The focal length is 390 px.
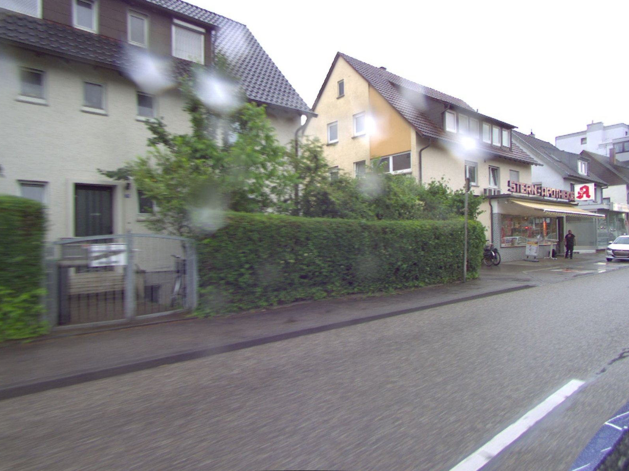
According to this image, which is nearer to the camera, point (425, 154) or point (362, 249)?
point (362, 249)

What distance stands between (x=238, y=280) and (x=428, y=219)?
658 cm

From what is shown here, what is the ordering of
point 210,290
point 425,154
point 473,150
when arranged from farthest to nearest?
point 473,150, point 425,154, point 210,290

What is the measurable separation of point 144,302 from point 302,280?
218 inches

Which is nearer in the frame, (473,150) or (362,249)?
(362,249)

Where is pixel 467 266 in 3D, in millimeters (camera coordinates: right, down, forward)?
(4523, 883, 11710)

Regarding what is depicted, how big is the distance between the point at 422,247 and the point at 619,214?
106 feet

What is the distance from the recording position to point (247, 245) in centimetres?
687

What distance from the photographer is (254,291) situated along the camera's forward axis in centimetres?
713

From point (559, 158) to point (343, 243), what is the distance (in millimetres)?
32367

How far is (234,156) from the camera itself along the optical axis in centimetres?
766

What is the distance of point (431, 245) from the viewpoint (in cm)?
1031

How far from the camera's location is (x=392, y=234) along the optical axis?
937cm

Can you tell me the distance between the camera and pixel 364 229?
9.02 meters

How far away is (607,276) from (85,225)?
1700 centimetres

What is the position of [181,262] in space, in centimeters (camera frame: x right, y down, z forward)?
(-222, 44, 648)

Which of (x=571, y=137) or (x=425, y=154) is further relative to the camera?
(x=571, y=137)

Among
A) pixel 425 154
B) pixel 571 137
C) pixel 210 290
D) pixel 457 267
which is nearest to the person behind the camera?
pixel 210 290

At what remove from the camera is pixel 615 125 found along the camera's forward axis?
201 feet

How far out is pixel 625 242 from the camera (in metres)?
22.5

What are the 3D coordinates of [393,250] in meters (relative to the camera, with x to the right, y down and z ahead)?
(1.90, 0.35, 9.44)

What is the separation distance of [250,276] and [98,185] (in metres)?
5.92

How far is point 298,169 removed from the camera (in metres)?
9.99
